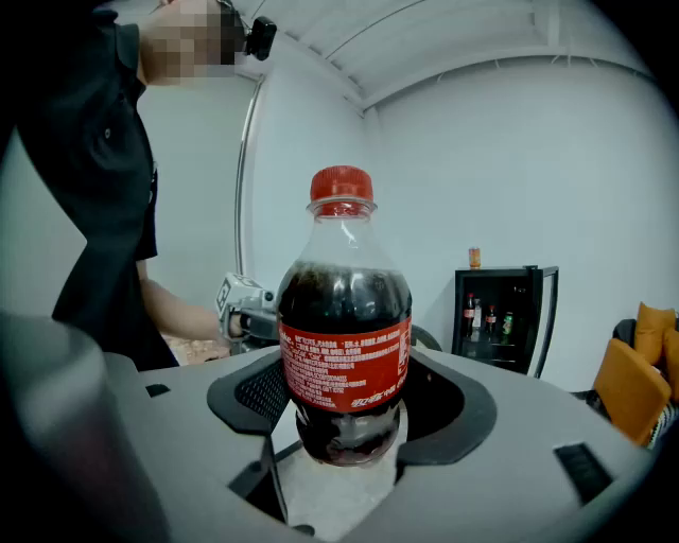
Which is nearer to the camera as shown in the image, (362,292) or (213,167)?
(362,292)

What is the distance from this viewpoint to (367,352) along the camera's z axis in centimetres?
6.6

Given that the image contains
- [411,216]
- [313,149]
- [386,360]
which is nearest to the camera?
[386,360]

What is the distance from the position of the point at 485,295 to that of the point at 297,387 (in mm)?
1022

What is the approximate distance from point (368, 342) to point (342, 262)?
0.038 meters

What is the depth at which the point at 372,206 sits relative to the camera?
0.294 ft

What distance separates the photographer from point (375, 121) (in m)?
1.248

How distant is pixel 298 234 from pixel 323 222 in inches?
29.75

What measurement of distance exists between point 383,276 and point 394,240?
1.290m

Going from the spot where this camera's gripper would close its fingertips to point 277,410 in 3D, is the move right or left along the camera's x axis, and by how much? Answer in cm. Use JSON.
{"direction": "left", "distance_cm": 3.2}

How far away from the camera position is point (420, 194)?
1116 mm

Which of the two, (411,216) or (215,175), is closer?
(215,175)

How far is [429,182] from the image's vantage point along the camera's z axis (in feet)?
3.497

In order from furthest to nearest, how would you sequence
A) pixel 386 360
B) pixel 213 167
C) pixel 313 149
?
pixel 313 149 > pixel 213 167 > pixel 386 360

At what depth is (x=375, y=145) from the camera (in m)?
1.285

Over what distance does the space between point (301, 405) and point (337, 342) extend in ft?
0.170

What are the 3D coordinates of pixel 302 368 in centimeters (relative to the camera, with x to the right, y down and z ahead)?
(-1.9, 4.9, 7.0)

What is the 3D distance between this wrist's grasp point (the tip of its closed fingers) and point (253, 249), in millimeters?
660

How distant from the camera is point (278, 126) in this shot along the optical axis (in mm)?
701

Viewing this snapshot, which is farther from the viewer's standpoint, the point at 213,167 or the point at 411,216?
the point at 411,216

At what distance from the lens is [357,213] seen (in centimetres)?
8.6

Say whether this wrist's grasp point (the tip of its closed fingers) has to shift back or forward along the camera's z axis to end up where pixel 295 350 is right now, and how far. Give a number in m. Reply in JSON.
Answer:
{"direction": "back", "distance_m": 0.035}

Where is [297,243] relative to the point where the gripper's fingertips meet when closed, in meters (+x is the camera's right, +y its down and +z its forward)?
(-0.218, -0.181, 0.686)

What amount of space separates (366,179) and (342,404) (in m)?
0.122

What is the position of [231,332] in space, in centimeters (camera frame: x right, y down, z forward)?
(-19.0, 11.0, 23.4)

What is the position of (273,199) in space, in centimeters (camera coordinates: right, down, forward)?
(-32.9, -32.9, 69.9)

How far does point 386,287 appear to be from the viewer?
0.246 feet
